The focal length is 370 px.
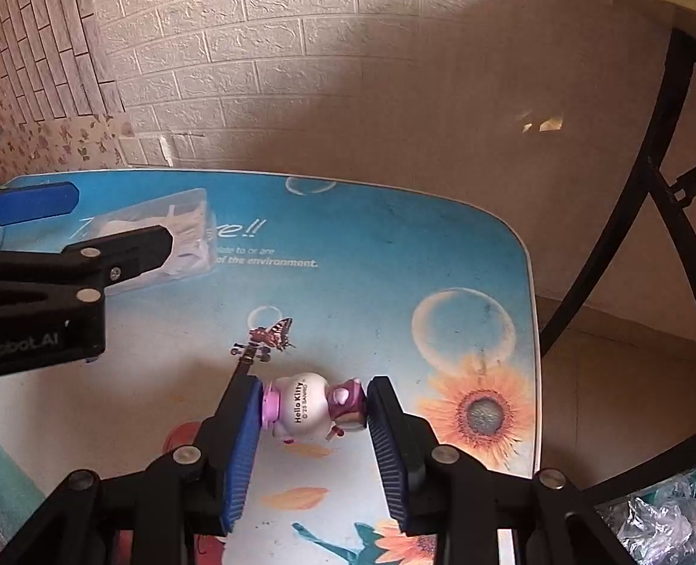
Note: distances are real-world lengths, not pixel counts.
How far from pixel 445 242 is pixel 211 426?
160mm

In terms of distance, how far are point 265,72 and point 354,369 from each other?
24.48 inches

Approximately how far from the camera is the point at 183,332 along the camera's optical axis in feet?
0.522

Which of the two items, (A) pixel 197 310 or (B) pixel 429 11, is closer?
(A) pixel 197 310

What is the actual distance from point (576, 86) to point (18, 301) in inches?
25.95

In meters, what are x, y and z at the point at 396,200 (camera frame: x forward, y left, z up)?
(0.228, -0.032, 0.052)

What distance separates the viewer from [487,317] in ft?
0.543

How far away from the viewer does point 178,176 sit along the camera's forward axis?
0.259 meters

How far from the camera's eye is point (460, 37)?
0.447 metres

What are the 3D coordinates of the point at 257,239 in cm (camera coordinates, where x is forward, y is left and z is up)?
(20.4, 5.2, 2.5)

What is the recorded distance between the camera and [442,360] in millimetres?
151

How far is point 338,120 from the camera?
622 mm

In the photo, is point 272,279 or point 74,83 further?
point 74,83

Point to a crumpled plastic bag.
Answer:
[671,531]

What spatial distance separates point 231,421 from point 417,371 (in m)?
0.085

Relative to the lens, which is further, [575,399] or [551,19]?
[575,399]

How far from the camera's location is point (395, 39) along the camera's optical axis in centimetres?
48.0

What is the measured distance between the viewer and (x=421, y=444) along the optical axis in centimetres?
8.2
